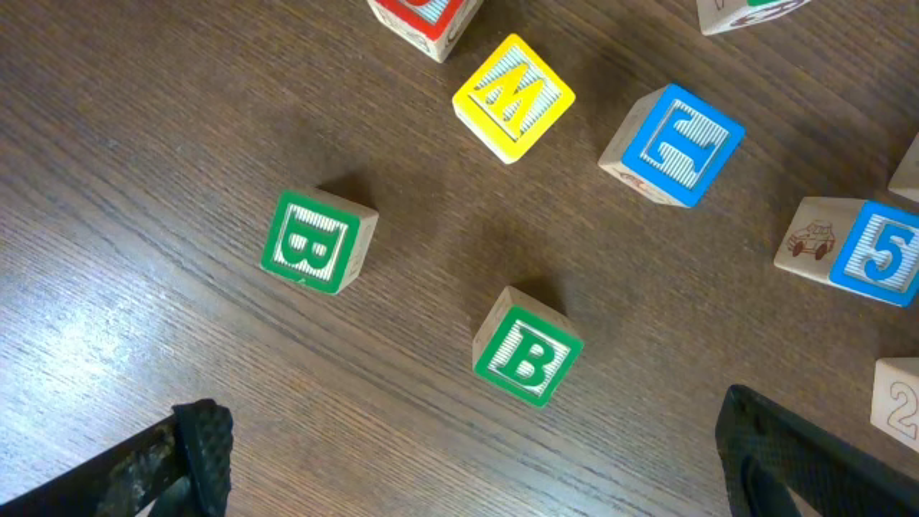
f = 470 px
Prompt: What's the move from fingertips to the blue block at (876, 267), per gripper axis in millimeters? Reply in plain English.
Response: 142 mm right, 1 mm up and 69 mm forward, relative to the hand.

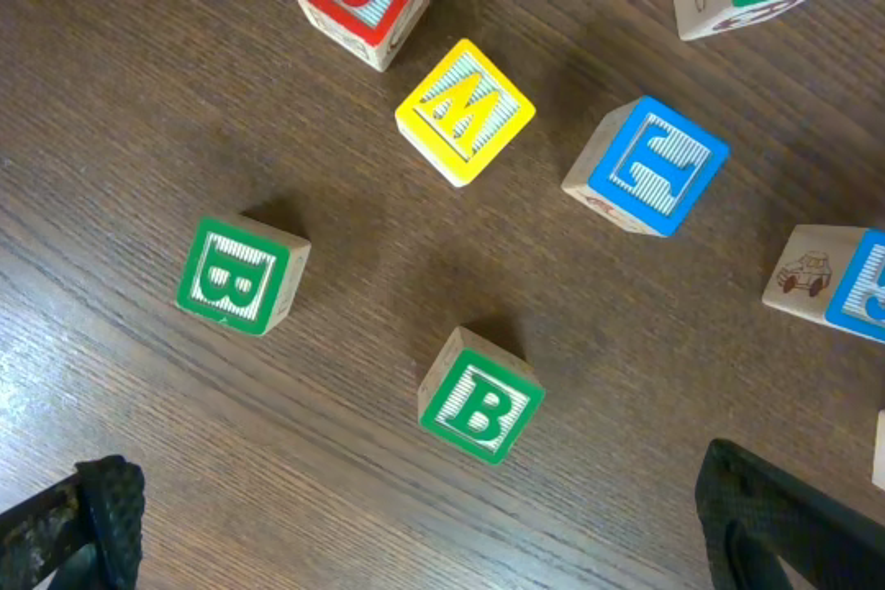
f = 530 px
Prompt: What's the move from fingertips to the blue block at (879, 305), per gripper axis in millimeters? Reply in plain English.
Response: 142 mm right, 1 mm up and 69 mm forward, relative to the hand.

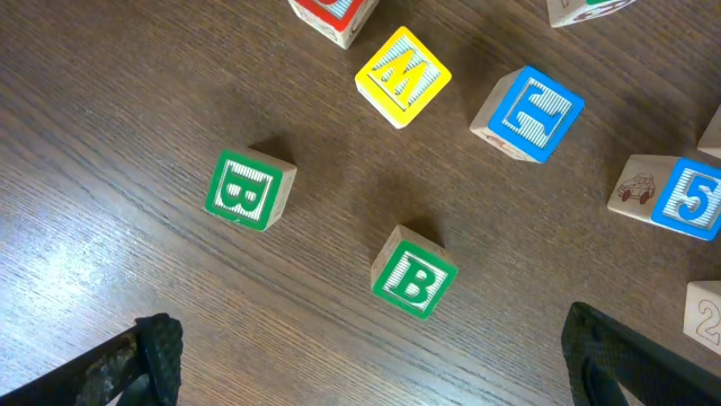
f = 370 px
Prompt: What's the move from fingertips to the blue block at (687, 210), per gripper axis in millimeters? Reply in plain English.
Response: 142 mm right, 1 mm up and 69 mm forward, relative to the hand.

